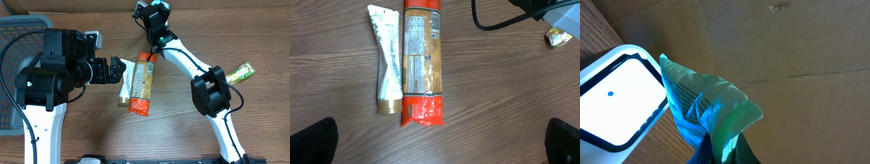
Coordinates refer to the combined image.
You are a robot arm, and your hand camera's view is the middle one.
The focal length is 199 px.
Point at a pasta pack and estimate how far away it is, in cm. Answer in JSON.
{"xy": [422, 67], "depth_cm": 40.6}
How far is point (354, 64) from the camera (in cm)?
40.4
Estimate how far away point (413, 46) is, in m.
0.41
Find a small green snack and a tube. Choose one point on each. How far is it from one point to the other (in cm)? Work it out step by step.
Small green snack: pixel (559, 38), depth ≈ 52.9 cm
Tube: pixel (387, 58), depth ≈ 37.4 cm
Difference in the image plane ≈ 42.6 cm
Depth difference = 52.9 - 37.4 = 15.5 cm
Distance = sqrt(difference in the image plane^2 + depth difference^2) = sqrt(42.6^2 + 15.5^2) = 45.3 cm
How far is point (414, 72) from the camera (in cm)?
40.5
